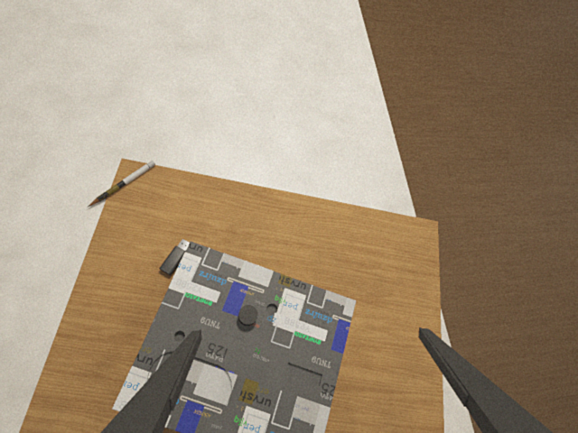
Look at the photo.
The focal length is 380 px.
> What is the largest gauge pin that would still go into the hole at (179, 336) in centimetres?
1.1cm
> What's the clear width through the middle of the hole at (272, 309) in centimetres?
1.3cm
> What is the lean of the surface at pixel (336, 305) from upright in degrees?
90°
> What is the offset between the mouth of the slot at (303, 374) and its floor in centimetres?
0.4cm
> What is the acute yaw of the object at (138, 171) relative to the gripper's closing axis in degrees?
45°
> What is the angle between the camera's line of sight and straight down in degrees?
25°
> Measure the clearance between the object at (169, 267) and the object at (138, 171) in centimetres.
10.9cm
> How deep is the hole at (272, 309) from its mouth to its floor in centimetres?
0.5cm
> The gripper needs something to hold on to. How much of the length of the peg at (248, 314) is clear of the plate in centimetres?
1.3cm
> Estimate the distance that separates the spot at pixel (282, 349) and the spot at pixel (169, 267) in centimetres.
17.0cm
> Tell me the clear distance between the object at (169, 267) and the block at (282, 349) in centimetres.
0.5cm
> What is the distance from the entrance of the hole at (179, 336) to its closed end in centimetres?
0.7cm
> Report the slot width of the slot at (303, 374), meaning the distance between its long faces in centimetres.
1.2cm
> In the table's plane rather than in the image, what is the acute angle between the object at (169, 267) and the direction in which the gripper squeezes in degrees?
61°
